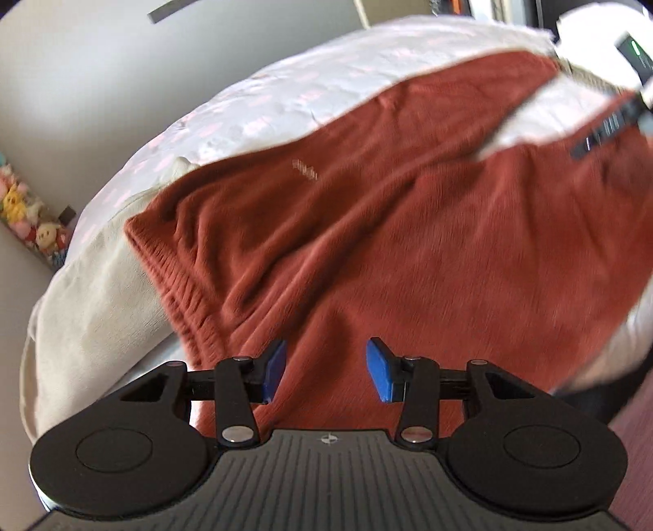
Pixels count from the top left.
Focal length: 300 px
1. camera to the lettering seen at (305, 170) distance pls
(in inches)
Measured from the camera, the lettering seen at (305, 170) is 15.2 inches away.
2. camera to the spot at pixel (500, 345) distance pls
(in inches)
Measured from the camera, the spot at pixel (500, 345) is 7.8 inches away.
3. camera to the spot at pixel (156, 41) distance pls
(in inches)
Measured from the camera, the spot at pixel (156, 41) is 43.8 inches away.
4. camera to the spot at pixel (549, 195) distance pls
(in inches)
Measured from the camera, the spot at pixel (549, 195) is 10.1 inches away.
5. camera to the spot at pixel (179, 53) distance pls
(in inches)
Measured from the camera, the spot at pixel (179, 53) is 48.6 inches away.
